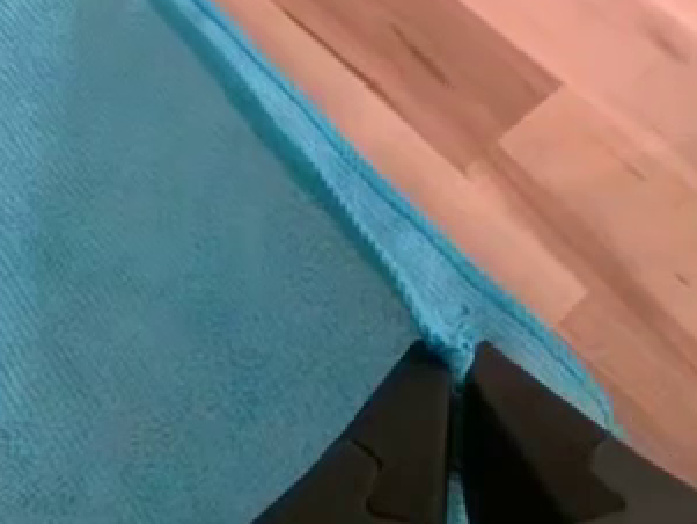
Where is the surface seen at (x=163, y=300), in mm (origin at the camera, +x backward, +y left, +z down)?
(-200, 48, 10)

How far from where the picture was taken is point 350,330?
0.631ft

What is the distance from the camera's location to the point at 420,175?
216 millimetres

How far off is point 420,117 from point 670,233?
79 mm

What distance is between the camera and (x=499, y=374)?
91 millimetres

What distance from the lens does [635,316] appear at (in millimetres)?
194

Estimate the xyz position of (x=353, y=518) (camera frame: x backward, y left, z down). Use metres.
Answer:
(-0.060, 0.000, 0.020)

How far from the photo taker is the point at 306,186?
0.209 m

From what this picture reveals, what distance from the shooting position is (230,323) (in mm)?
197

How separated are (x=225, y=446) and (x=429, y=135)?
0.104 m

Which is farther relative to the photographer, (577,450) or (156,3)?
(156,3)

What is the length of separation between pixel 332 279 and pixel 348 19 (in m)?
0.092

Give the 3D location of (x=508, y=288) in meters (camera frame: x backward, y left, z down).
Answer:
(-0.200, -0.043, 0.007)

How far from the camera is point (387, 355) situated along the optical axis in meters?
0.188

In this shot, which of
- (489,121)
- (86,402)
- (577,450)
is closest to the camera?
(577,450)

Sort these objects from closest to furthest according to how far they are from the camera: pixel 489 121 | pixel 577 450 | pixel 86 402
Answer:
pixel 577 450, pixel 86 402, pixel 489 121

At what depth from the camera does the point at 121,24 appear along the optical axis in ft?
0.769

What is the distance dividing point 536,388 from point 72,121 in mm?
179

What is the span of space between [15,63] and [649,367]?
0.202 metres

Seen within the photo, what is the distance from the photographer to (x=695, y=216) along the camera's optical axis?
20.4 cm

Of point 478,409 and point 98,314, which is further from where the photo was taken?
point 98,314

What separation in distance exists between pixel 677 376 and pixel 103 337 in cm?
14.7

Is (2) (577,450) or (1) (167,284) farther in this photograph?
(1) (167,284)
